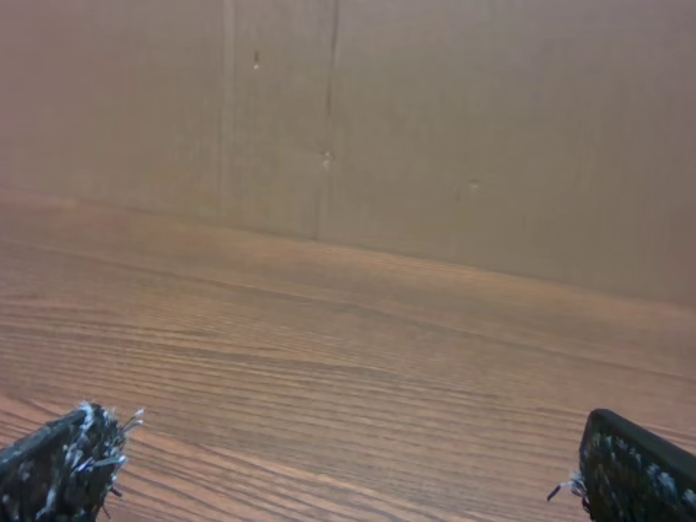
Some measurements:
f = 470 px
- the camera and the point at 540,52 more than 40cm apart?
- Yes
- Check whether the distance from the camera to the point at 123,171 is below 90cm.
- Yes
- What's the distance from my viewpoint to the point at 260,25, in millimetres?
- Roughly 573mm
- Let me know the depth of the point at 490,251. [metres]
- Roughly 0.615m
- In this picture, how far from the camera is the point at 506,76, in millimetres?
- Roughly 533mm
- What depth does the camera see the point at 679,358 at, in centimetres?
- Roughly 47.0cm
